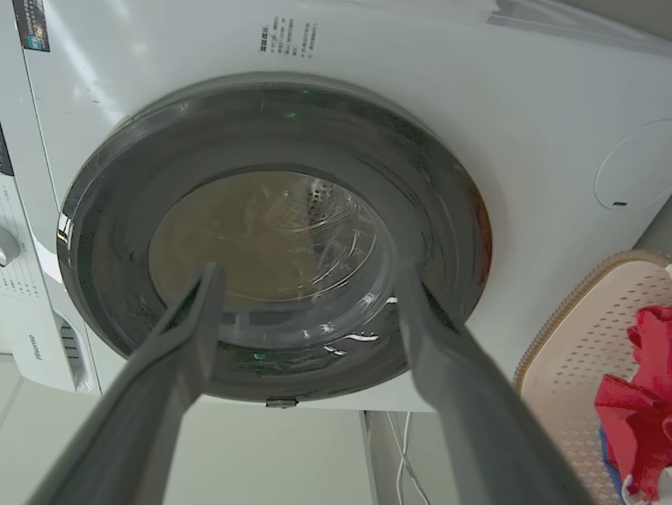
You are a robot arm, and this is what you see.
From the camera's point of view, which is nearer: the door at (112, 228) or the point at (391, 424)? The door at (112, 228).
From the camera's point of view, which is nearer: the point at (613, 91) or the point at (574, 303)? The point at (613, 91).
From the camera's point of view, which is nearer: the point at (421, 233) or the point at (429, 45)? The point at (429, 45).
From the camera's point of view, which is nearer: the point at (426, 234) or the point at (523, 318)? The point at (426, 234).
